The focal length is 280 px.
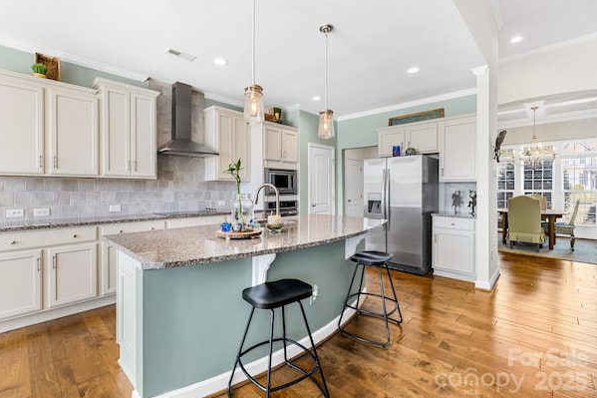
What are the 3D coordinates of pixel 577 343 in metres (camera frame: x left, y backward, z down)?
(-2.27, -2.36, 1.18)

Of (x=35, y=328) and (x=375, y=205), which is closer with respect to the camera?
(x=35, y=328)

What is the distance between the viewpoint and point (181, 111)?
3.81 m

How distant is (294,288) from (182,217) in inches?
89.9

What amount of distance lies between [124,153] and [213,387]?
2753mm

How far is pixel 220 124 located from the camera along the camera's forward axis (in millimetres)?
4143

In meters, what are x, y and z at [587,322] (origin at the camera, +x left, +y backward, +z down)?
(-2.73, -2.74, 1.17)

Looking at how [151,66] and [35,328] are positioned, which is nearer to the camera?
[35,328]

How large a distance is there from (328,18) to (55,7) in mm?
2264

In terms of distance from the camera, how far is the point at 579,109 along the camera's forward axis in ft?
21.8

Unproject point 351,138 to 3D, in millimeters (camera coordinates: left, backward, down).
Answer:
(-1045, -5586, -1210)

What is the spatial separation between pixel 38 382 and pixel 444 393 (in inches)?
102

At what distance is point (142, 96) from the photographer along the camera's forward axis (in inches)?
132

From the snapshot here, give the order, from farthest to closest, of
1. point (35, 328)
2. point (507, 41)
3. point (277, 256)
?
point (507, 41) > point (35, 328) > point (277, 256)

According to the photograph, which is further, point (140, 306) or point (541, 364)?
point (541, 364)

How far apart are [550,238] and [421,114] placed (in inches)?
156

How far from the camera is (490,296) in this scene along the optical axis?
3373mm

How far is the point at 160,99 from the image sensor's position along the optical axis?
150 inches

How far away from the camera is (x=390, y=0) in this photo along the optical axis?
2165 millimetres

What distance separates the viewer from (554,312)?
2947 mm

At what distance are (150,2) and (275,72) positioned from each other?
5.29 ft

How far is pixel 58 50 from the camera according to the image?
290 cm

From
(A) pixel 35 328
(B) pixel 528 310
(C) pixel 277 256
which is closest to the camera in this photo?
(C) pixel 277 256
